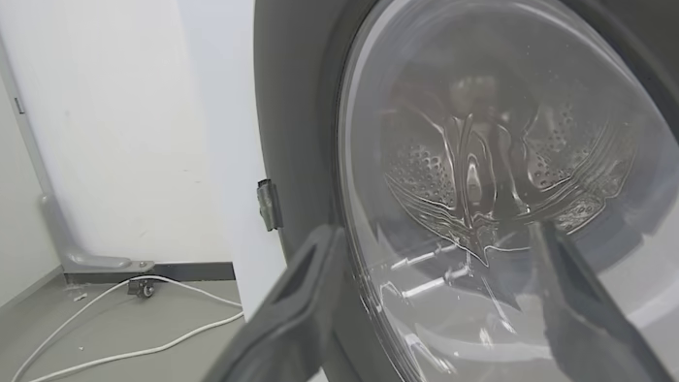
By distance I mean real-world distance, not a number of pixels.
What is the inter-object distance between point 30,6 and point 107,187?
1.310 ft

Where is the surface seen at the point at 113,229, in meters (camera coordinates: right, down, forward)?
(-0.530, 0.095, 1.278)

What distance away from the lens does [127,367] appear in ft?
3.31

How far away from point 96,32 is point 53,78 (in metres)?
0.15

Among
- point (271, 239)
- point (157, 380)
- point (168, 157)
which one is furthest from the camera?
point (168, 157)

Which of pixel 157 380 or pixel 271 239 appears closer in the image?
pixel 271 239

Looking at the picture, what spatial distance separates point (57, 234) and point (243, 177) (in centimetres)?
98.1

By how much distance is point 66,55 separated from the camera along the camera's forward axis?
1132 millimetres

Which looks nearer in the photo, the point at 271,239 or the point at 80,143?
the point at 271,239

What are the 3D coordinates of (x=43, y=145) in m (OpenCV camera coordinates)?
(-0.654, -0.099, 1.228)

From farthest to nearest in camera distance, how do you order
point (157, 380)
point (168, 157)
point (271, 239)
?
point (168, 157) → point (157, 380) → point (271, 239)

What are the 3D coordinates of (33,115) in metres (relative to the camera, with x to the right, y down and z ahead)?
(-0.659, -0.163, 1.202)

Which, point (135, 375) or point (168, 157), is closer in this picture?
point (135, 375)

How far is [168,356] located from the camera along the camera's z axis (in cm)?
102.1

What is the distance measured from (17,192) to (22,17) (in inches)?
14.54

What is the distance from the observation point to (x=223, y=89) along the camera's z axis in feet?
1.53

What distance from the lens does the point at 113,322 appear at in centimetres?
117.2

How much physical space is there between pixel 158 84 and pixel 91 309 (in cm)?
54.9

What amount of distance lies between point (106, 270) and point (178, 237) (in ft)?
0.64

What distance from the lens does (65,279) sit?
132.3 cm

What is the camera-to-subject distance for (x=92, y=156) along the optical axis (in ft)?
3.98

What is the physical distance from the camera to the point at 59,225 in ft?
4.21

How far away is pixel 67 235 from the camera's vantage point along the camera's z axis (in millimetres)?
1297
